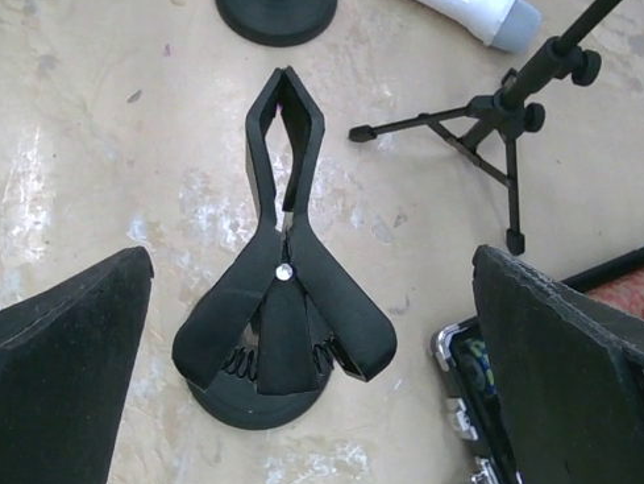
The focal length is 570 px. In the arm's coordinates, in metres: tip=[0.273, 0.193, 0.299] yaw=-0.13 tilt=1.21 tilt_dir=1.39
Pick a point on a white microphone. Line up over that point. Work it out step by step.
White microphone: at (491, 11)
Going straight down, the gripper lands at: (307, 292)
Offset right in the picture ~ 0.186 m
Offset up in the picture ~ 0.299 m
Picture right, in the arm's axes = (cos(yaw), sin(yaw)) = (cos(-0.13), sin(-0.13)) = (0.992, -0.130)
Picture up, in the arm's axes = (-sin(yaw), cos(yaw)) = (0.130, 0.992)
Move = offset right * picture right + offset up * picture up = 0.186 * (0.992, -0.130) + 0.299 * (0.130, 0.992) = (0.223, 0.272) m
New position = tip + move = (0.273, 0.193) + (0.223, 0.272) = (0.496, 0.465) m
Distance to move = sqrt(0.223**2 + 0.272**2) = 0.352 m
Lined up before the move (within 0.02 m)? 0.352 >= 0.02, so no
